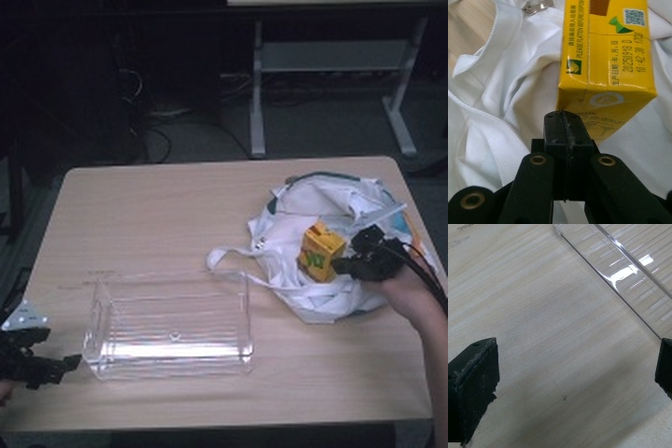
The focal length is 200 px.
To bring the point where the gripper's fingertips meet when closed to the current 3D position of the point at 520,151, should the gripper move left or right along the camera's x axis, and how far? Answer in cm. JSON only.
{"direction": "left", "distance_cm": 2.3}

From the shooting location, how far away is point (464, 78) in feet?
0.52

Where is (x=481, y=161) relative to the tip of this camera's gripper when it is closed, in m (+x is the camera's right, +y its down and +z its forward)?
(-0.057, 0.031, 0.036)

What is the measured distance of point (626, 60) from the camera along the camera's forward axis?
0.09 metres

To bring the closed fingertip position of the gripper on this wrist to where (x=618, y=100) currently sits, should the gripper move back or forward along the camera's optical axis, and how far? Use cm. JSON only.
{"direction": "back", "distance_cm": 2.1}

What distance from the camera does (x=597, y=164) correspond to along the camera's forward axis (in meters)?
0.07

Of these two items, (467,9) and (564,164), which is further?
(467,9)

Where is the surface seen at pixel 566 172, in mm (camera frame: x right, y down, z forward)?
(2, 22, 76)

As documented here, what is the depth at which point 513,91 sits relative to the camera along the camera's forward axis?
0.548 ft

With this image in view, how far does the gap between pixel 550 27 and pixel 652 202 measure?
18.5 cm

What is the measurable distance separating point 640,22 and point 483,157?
0.432 feet

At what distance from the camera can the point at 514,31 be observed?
161 mm

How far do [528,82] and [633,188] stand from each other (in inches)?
4.98

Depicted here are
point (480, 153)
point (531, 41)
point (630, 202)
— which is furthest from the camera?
point (531, 41)

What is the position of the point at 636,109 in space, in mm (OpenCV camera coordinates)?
(36, -1, 100)

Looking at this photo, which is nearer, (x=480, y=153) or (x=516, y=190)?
(x=516, y=190)

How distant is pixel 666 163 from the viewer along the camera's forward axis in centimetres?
17.8

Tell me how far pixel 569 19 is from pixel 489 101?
9.6cm

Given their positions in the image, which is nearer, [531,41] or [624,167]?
[624,167]

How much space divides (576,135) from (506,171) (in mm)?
71

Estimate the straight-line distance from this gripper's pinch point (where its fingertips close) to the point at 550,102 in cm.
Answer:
7.9

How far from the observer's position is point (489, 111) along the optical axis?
0.16 meters

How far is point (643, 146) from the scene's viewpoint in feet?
0.60

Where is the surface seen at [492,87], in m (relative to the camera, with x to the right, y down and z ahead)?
(-0.057, -0.021, 0.165)

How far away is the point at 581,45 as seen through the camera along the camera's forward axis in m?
0.09

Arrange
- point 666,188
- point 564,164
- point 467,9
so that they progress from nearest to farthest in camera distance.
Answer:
point 564,164 < point 666,188 < point 467,9

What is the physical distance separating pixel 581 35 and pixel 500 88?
0.320 ft
